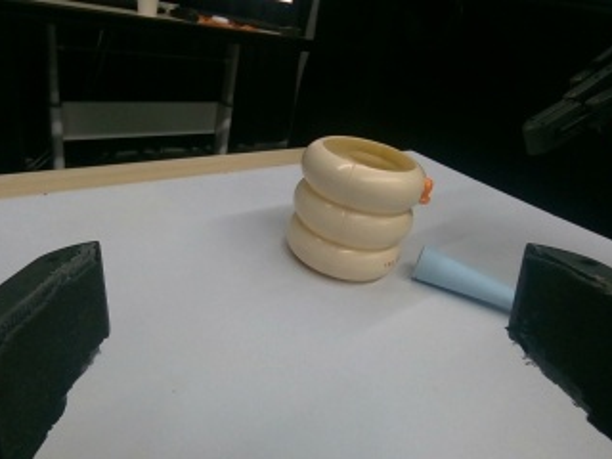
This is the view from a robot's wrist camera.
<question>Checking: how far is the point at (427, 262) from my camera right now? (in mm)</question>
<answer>368</answer>
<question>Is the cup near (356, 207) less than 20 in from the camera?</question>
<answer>Yes</answer>
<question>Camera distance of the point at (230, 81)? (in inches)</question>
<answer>70.4</answer>
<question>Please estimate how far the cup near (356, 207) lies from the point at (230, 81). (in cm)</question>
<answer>164.4</answer>
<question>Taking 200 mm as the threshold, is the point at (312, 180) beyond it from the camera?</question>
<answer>Yes</answer>
